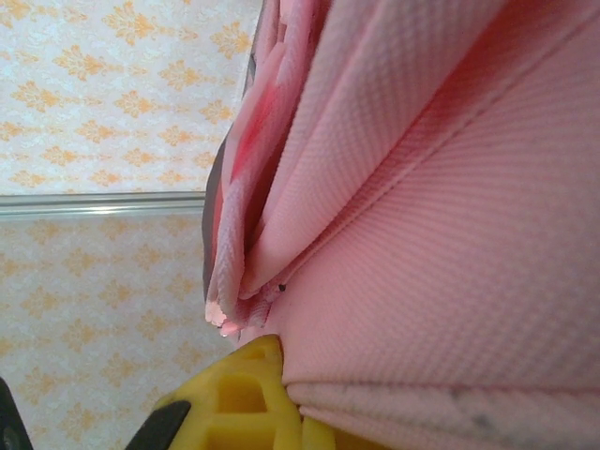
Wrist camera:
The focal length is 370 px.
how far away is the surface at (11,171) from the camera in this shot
It's roughly 25.0 in from the lens.
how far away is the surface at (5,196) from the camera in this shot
It's roughly 27.3 in from the lens.
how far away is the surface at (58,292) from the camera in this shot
It's roughly 26.8 in from the lens.
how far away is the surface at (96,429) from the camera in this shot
It's roughly 24.3 in from the lens.
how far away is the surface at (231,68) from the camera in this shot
It's roughly 20.7 in from the lens.
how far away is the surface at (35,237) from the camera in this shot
It's roughly 27.7 in from the lens.
